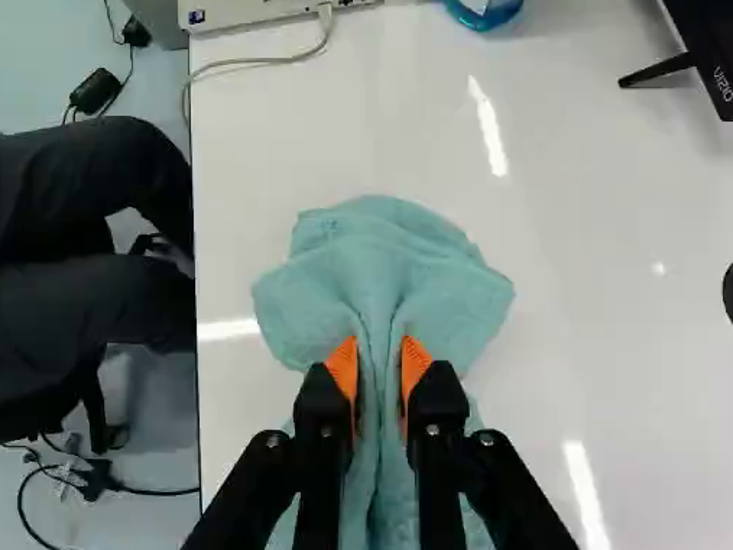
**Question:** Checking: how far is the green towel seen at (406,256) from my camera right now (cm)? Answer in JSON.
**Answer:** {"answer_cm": 20}

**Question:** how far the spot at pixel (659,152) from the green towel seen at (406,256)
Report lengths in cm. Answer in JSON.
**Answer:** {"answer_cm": 31}

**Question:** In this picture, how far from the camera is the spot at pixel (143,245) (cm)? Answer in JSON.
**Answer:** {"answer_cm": 113}

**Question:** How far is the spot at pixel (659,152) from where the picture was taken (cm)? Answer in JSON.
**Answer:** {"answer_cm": 33}

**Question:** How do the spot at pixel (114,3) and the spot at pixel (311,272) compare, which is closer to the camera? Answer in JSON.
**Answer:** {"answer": "spot at pixel (311,272)"}

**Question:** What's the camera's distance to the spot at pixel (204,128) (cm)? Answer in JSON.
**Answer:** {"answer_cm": 37}

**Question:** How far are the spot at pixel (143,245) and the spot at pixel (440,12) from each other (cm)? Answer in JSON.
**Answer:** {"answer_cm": 111}

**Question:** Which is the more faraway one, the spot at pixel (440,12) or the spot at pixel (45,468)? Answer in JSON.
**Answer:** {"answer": "spot at pixel (45,468)"}

